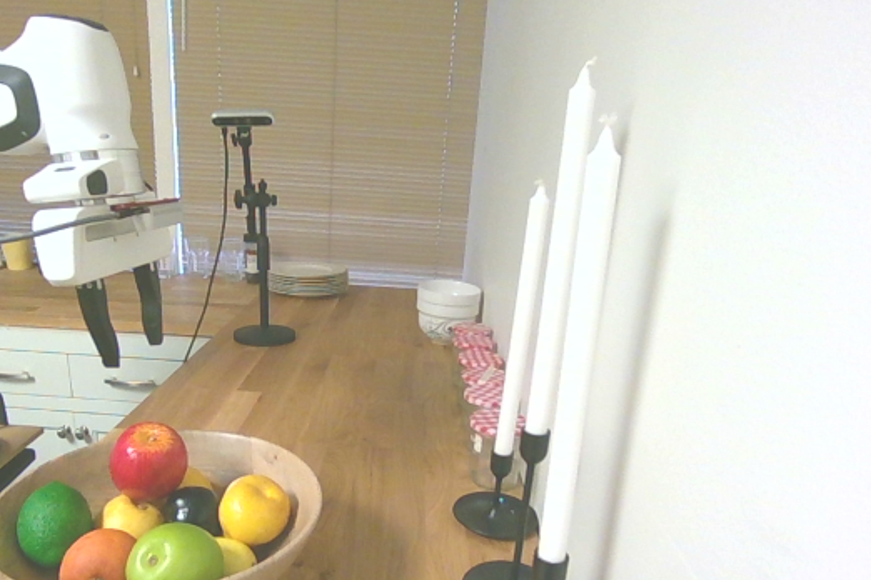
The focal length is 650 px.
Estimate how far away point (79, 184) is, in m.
0.61
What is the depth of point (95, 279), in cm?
66.6
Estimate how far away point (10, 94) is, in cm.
63.4
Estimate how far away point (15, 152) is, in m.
0.69
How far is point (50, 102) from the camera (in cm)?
63.4
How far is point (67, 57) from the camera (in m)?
0.62
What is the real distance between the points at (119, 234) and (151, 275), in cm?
7.9
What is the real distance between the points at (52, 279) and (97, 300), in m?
0.05
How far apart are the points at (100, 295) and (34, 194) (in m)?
0.11
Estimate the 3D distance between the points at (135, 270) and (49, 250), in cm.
14.5
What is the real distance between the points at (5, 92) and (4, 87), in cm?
0.5
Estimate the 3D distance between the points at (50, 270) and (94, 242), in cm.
5.3
